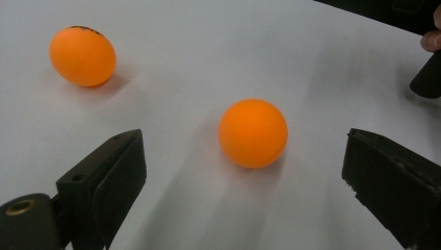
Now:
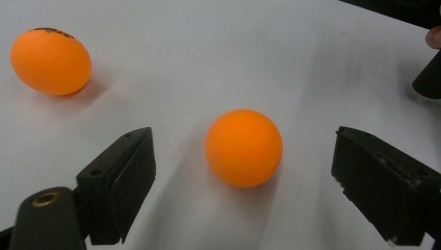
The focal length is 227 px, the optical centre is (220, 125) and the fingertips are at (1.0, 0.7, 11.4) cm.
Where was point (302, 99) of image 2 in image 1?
[306, 97]
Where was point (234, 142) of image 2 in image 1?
[245, 126]
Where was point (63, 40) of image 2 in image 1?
[94, 37]
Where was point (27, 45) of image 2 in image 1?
[64, 40]
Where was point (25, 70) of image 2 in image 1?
[60, 63]
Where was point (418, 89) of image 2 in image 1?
[415, 89]
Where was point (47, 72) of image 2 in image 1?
[79, 64]
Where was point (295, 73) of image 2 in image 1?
[300, 73]
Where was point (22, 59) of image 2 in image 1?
[59, 53]
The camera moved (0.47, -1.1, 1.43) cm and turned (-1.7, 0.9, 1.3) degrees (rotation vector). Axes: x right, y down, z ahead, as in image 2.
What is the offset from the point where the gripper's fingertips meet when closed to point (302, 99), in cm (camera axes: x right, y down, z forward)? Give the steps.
Same point in image 1: (306, 97)
Lens distortion: small
Corrected for the turn = (306, 97) rotated by (1.7, -0.9, -1.3) degrees = (302, 88)
Parallax in y = 88 − 99 = -11 px
Pixels from centre = 88 − 125 = -37 px
Depth = (focal length × move down − pixels from centre × move ahead) ÷ parallax = (227 × (-1.1) − (-37) × 1.43) ÷ (-11) = (-249.7 − (-52.91)) ÷ (-11) = -196.79 ÷ (-11) = 17.9 cm
Right of the camera = (x − centre x) × depth ÷ focal length = (302 − 220) × 17.9 ÷ 227 = 6.5 cm
Down from the camera = (y − centre y) × depth ÷ focal length = (99 − 125) × 17.9 ÷ 227 = -2.1 cm
From the fingertips = (right, down, depth) − fingertips = (6.5, -2.1, 17.9) − (1.0, 0.7, 11.4) = (5.5, -2.8, 6.5) cm
If I closed now, would that point be between the fingertips? no
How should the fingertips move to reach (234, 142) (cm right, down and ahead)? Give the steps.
Same point in image 1: (245, 126)
Lens distortion: small
Corrected for the turn = (245, 126) rotated by (1.7, -0.9, -1.3) degrees = (241, 119)
Parallax in y = 119 − 142 = -23 px
Pixels from centre = 119 − 125 = -6 px
Depth = (focal length × move down − pixels from centre × move ahead) ÷ parallax = (227 × (-1.1) − (-6) × 1.43) ÷ (-23) = (-249.7 − (-8.58)) ÷ (-23) = -241.12 ÷ (-23) = 10.5 cm
Right of the camera = (x − centre x) × depth ÷ focal length = (234 − 220) × 10.5 ÷ 227 = 0.6 cm
Down from the camera = (y − centre y) × depth ÷ focal length = (142 − 125) × 10.5 ÷ 227 = 0.8 cm
From the fingertips = (right, down, depth) − fingertips = (0.6, 0.8, 10.5) − (1.0, 0.7, 11.4) = (-0.4, 0.1, -0.9) cm
If I closed now, would that point be between the fingertips? yes
